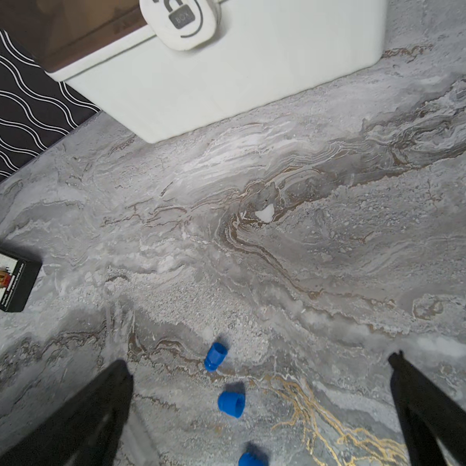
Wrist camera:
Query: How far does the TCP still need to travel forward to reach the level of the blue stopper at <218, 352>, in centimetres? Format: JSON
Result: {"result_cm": 10.3}
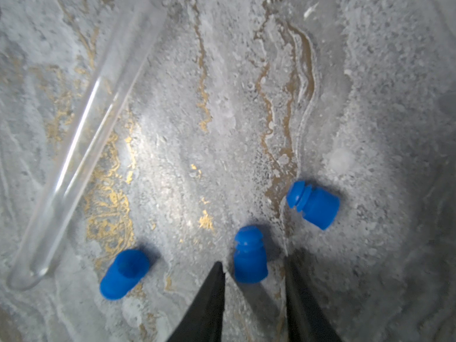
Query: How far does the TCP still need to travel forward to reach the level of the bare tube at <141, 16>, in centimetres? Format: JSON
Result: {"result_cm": 4.8}
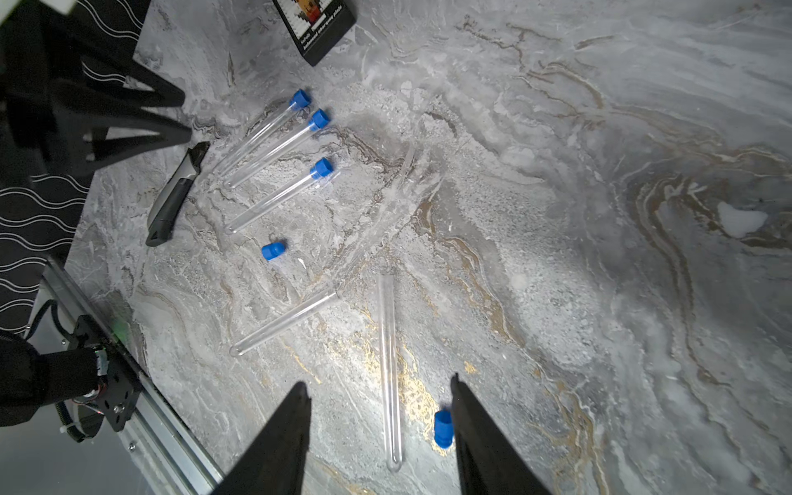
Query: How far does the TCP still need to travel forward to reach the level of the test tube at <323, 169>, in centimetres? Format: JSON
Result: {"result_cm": 22.3}
